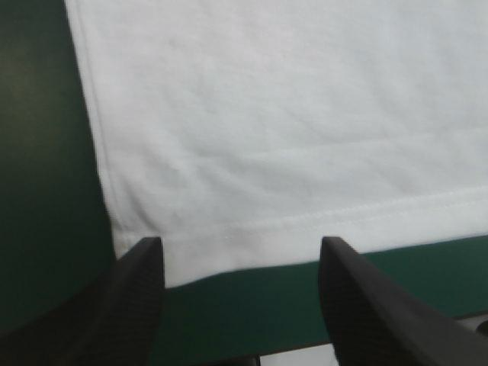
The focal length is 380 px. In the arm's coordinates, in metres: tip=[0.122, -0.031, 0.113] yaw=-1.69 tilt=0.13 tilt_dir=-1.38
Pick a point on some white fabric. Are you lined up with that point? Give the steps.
White fabric: at (261, 127)
Spot straight below the gripper: (231, 206)
Error right in the picture ≈ 0.013 m
Error up in the picture ≈ 0.033 m
Picture right, in the arm's axes = (cos(yaw), sin(yaw)) = (cos(-1.69), sin(-1.69)) = (-0.119, -0.993)
Picture up, in the arm's axes = (-sin(yaw), cos(yaw)) = (0.993, -0.119)
Move = error right × picture right + error up × picture up = 0.013 × (-0.119, -0.993) + 0.033 × (0.993, -0.119) = (0.031, -0.017) m
New position = tip + move = (0.122, -0.031) + (0.031, -0.017) = (0.153, -0.048) m
Distance to move = √(0.031² + (-0.017)²) = 0.035 m
Lined up (within 0.02 m)? 0.035 ≥ 0.02, so no
